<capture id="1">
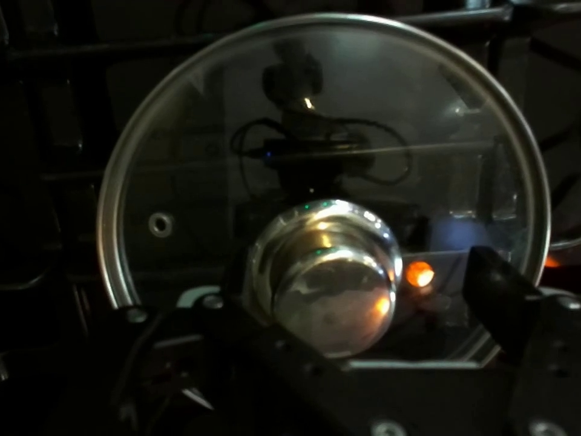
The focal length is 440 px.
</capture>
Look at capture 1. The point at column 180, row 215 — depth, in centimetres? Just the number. 19
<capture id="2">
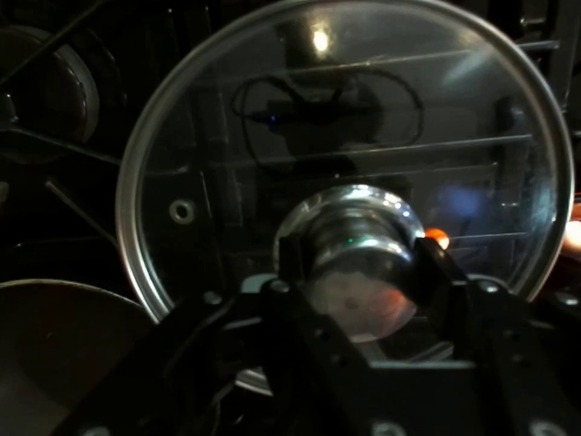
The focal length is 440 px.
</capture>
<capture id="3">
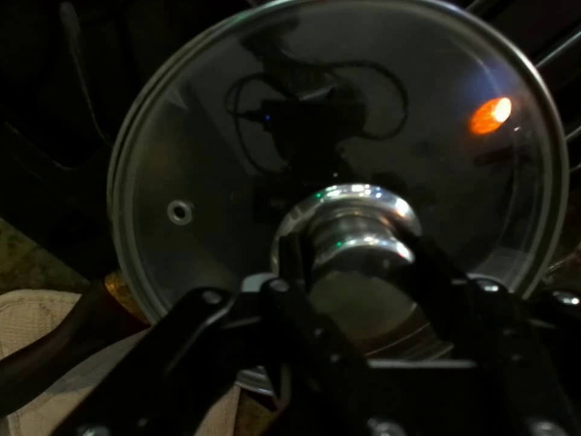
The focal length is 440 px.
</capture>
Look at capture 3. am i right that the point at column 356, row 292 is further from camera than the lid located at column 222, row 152 No
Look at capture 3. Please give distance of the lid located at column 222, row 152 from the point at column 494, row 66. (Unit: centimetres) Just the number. 11
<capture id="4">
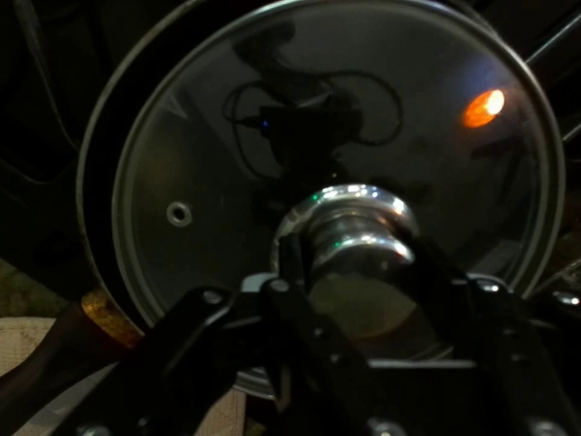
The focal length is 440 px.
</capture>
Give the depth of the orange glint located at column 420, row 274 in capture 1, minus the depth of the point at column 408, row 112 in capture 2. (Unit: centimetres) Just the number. 3
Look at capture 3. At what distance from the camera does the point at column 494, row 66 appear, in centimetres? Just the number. 18
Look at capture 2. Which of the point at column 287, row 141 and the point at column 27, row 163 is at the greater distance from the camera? point at column 27, row 163
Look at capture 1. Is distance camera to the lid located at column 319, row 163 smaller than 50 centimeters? Yes
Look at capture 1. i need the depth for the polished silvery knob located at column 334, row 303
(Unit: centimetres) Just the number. 15
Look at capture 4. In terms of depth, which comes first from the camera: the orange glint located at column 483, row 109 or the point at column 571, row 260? orange glint located at column 483, row 109
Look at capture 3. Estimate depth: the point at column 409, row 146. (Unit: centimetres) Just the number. 19
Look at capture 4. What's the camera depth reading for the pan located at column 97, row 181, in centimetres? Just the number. 18
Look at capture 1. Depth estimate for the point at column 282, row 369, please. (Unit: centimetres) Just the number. 9
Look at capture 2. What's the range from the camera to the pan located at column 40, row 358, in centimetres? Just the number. 35
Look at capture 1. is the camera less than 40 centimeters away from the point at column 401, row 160 Yes
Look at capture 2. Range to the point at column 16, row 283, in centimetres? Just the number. 27
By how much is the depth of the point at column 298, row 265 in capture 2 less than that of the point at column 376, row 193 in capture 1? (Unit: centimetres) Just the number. 6
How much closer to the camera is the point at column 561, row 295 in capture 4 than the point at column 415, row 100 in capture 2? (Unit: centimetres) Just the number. 6
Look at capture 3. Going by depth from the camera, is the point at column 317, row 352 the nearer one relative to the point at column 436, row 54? Yes
